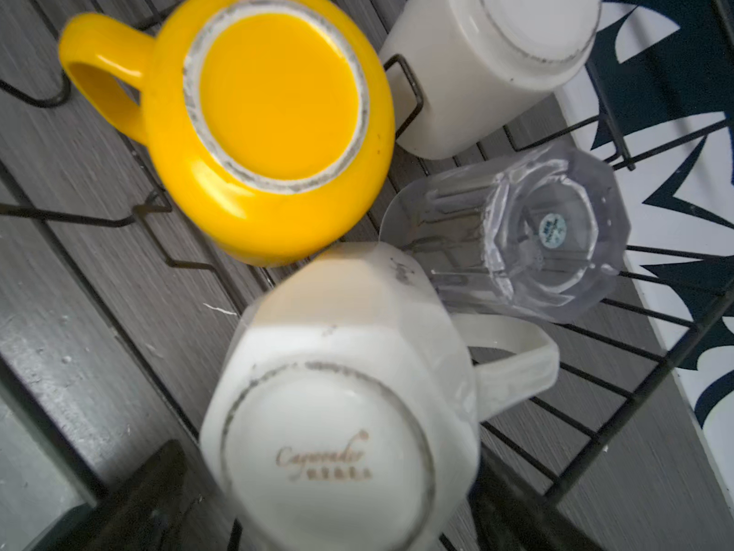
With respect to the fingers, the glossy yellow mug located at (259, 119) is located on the left.
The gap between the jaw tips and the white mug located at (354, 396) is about 0.045 m.
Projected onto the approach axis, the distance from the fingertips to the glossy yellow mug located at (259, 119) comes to 0.028 m.
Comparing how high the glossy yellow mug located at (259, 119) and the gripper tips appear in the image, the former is higher.
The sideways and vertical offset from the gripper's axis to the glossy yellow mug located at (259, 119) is 0.019 m to the left and 0.086 m up.
